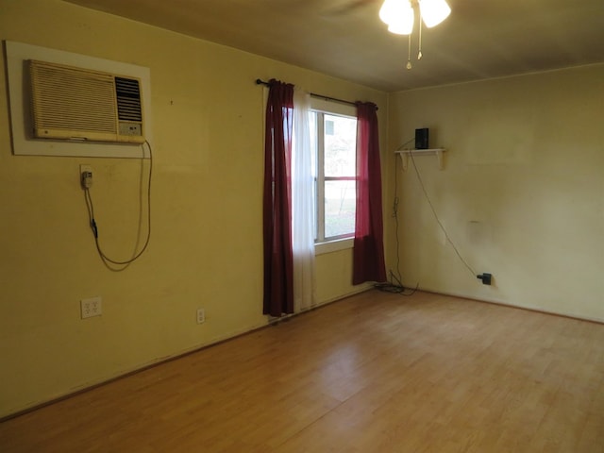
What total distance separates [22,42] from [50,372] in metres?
1.90

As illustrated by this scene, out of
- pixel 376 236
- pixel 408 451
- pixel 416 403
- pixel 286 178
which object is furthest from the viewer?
pixel 376 236

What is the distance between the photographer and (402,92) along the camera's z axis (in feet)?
16.3

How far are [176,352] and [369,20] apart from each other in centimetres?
271

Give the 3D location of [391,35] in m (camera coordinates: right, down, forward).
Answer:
(0.64, -1.37, 2.94)

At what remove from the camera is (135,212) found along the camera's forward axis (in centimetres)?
280

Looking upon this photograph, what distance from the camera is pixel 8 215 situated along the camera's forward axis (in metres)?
2.28

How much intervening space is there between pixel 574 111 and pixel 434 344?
2.56 meters

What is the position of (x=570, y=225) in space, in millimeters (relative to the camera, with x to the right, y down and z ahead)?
(2570, -14, 3941)

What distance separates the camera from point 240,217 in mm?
3465

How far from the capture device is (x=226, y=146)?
332cm

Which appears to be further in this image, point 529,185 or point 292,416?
point 529,185

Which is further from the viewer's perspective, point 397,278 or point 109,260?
point 397,278

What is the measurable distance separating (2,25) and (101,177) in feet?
3.05

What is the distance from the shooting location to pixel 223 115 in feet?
10.8

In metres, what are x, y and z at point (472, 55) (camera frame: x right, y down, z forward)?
(1.43, -1.44, 3.46)

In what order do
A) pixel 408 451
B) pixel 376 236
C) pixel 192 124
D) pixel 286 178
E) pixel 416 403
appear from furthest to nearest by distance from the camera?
pixel 376 236, pixel 286 178, pixel 192 124, pixel 416 403, pixel 408 451

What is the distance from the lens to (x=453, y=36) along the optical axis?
297 cm

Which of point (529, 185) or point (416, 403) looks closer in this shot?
point (416, 403)

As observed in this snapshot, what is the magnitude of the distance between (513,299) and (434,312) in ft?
2.95

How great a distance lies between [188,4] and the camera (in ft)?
8.02

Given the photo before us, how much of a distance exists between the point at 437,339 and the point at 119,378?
2.48 meters

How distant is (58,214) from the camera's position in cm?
245
